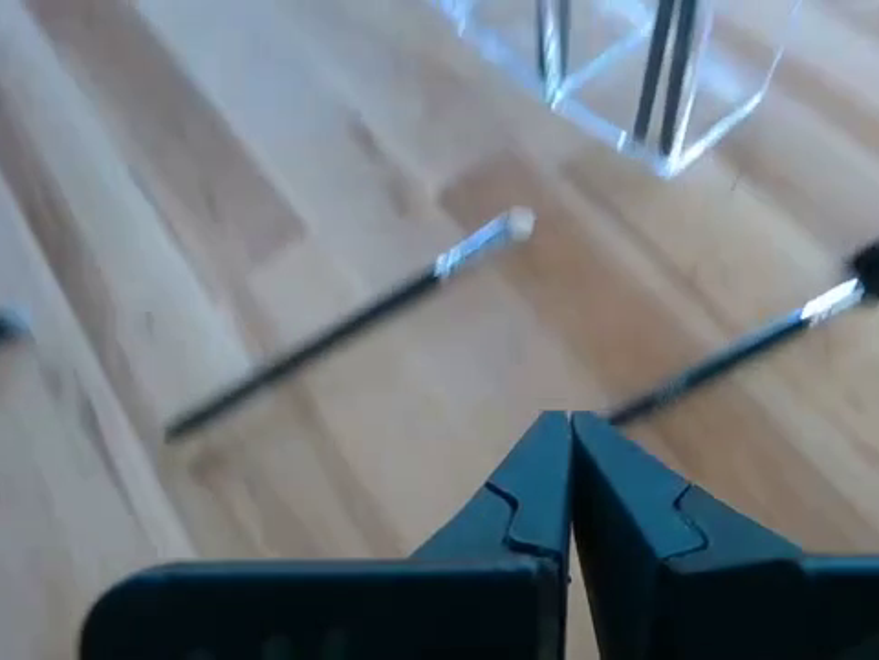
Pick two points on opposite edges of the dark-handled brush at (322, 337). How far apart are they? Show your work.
Actual span ≈ 14.6 cm
Edges: (169, 427), (533, 215)
Span in pixels = √((533 − 169)² + (427 − 215)²) = 421 px
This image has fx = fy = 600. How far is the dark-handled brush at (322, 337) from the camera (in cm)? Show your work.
Depth = focal length × actual span ÷ span in pixels = 600 × 14.6 ÷ 421 = 20.8 cm
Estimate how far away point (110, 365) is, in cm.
21.1
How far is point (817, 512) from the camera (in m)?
0.17
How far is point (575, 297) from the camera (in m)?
0.21
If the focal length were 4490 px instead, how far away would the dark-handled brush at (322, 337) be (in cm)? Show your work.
Depth = focal length × actual span ÷ span in pixels = 4490 × 14.6 ÷ 421 = 155.7 cm
